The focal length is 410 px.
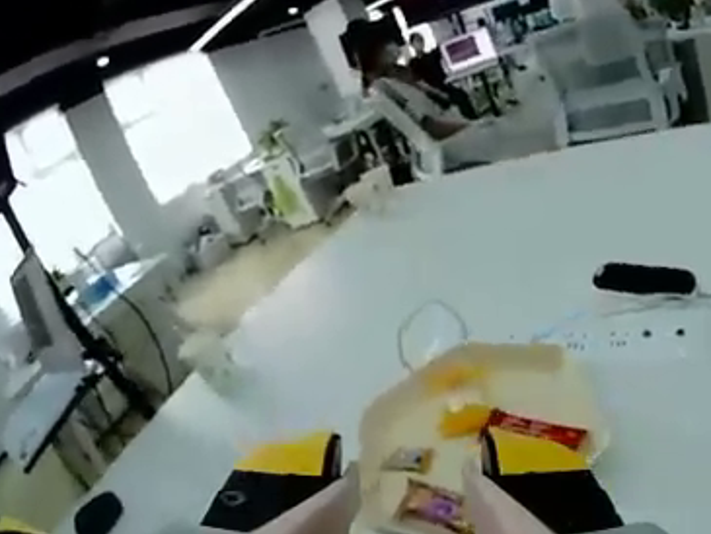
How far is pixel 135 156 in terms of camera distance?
169.62 inches

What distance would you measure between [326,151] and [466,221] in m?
3.150

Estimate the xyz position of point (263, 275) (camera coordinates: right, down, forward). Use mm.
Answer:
(-766, 78, 3390)

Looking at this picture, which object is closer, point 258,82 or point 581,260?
point 581,260

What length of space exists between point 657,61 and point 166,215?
4960 mm

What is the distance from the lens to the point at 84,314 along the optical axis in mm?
1903

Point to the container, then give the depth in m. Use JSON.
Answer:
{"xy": [561, 392], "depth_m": 0.303}

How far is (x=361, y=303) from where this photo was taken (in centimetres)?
63.4

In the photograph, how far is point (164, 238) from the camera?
4551 mm

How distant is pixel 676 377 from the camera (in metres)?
0.254

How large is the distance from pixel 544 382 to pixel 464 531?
15.3 cm

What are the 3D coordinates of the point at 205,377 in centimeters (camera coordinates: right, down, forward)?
(-22.9, 16.6, 57.9)

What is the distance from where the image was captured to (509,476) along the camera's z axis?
0.080 m

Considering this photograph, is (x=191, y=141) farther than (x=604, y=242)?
Yes

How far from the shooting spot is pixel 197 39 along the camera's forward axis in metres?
4.576

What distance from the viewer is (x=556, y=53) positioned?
1.307 meters

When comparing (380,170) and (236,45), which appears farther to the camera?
(236,45)

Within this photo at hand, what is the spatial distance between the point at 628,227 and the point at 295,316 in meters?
0.539
